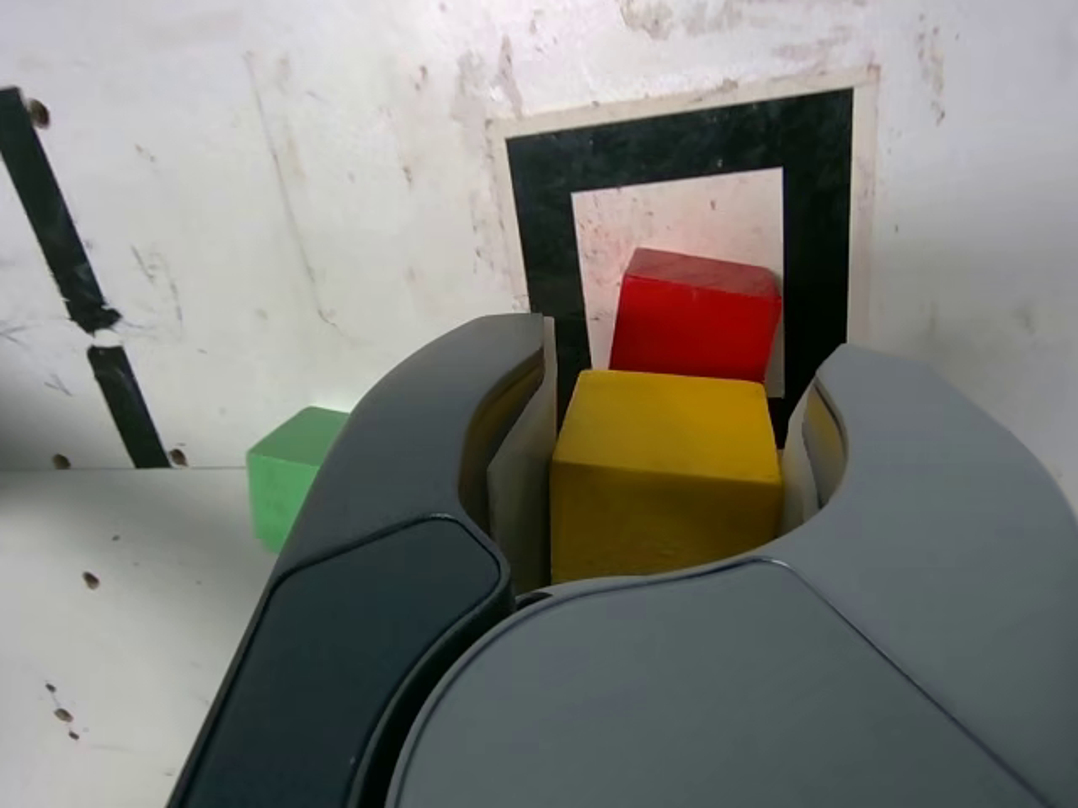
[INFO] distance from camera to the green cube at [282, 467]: 0.218 m
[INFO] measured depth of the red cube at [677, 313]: 0.166 m
